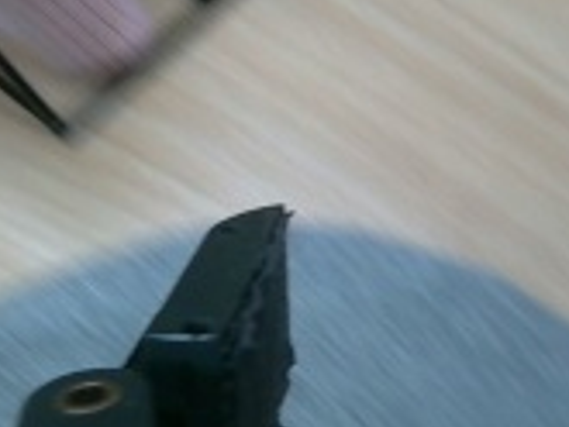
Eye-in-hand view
Straight-line distance, the surface at (x=291, y=280) to the surface at (x=346, y=308): 0.6 in.
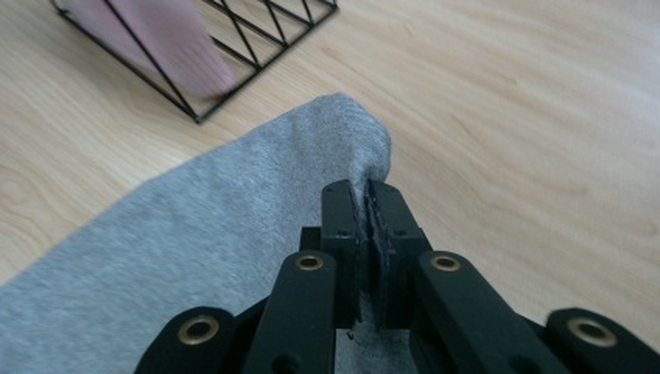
Straight-line distance, the surface at (x=33, y=212) to the surface at (x=260, y=254): 6.0 in.
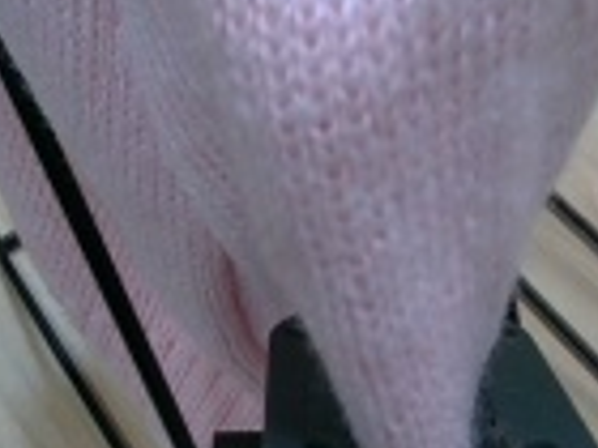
Straight-line distance, the surface at (x=6, y=313) to the surface at (x=348, y=369): 8.6 in.
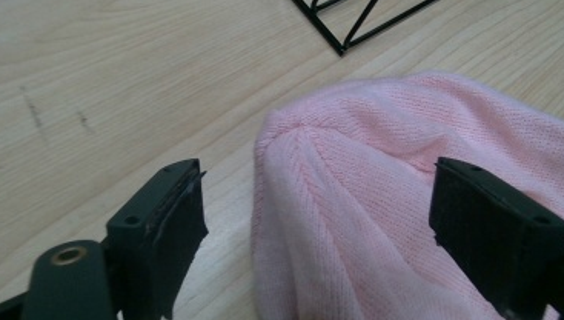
Straight-line distance, the surface at (x=149, y=11) to the surface at (x=483, y=68): 8.1 in.
